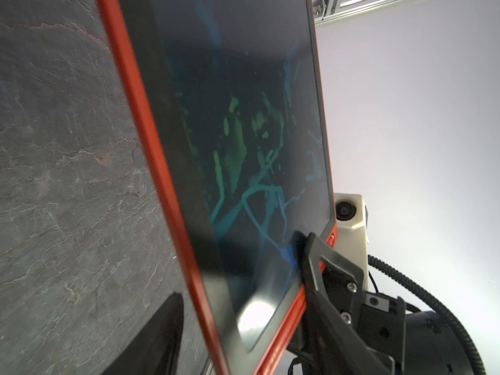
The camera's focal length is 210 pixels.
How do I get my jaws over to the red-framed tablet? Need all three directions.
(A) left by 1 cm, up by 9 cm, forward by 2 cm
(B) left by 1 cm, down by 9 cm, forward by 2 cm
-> (A)
